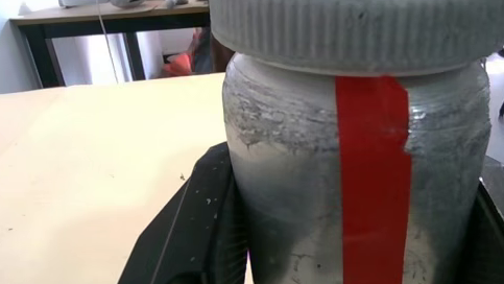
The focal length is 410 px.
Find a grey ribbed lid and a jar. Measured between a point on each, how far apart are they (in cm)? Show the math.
Grey ribbed lid: pixel (355, 15), depth ≈ 5.3 cm
Jar: pixel (357, 80), depth ≈ 5.7 cm
Difference across the image ≈ 0.8 cm
Depth difference = 5.7 - 5.3 = 0.4 cm
Total distance = sqrt(difference across the image^2 + depth difference^2) = sqrt(0.8^2 + 0.4^2) = 0.9 cm
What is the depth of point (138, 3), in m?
1.196
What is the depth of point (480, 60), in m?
0.063
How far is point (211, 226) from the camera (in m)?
0.064
